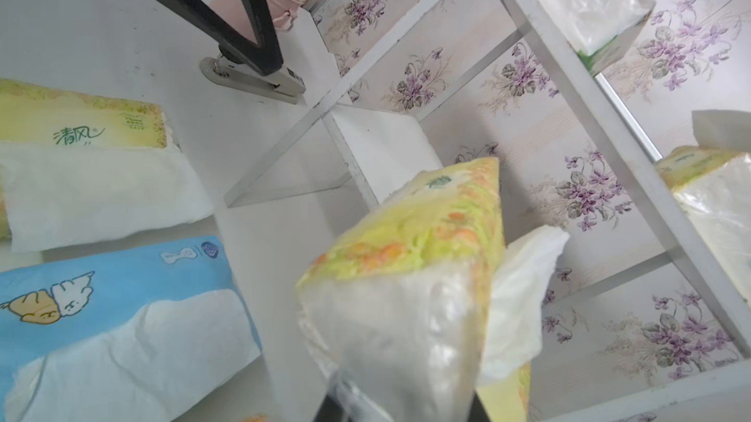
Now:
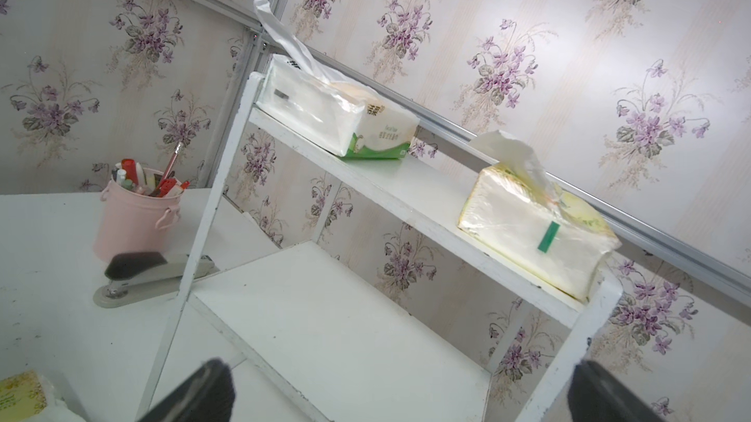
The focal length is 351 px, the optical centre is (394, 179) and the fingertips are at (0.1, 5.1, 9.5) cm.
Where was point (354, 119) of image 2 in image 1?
[628, 19]
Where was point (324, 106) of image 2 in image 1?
out of view
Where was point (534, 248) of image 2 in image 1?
[750, 259]
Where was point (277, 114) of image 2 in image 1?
out of view
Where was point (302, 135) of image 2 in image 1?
[547, 7]
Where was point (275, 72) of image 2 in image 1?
out of view
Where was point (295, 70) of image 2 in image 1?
out of view
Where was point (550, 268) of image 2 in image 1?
out of view
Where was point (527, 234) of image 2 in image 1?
out of view
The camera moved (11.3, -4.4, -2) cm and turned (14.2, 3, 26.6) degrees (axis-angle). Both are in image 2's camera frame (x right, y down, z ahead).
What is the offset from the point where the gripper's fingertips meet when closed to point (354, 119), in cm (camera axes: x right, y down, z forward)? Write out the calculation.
In image 1: (628, 19)
Lens distortion: small
Corrected for the turn = (628, 19) rotated by (-14.2, -3, -26.6) degrees = (516, 45)
Disparity in x = 516 - 354 = 162 px
Pixels from centre = 516 - 394 = 122 px
Depth = (focal length * move right - pixels from centre * move ahead) / disparity = (351 * 11.3 - 122 * (-2)) / 162 = (3966.3 - (-244)) / 162 = 4210.3 / 162 = 26.0 cm
Right of the camera: about -2.9 cm
Down from the camera: about -4.2 cm
Offset = (right, down, depth) - fingertips = (-2.9, -4.2, 26.0) - (0.1, 5.1, 9.5) = (-3.0, -9.3, 16.5) cm
Between the fingers? no
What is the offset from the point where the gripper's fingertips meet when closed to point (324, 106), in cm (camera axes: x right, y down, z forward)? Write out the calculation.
In image 1: out of view, so can't triangulate
Depth by eye: about 26.0 cm
Right of the camera: about -5.2 cm
Down from the camera: about -5.0 cm
Offset = (right, down, depth) - fingertips = (-5.2, -5.0, 26.0) - (0.1, 5.1, 9.5) = (-5.3, -10.1, 16.5) cm
Between the fingers? no
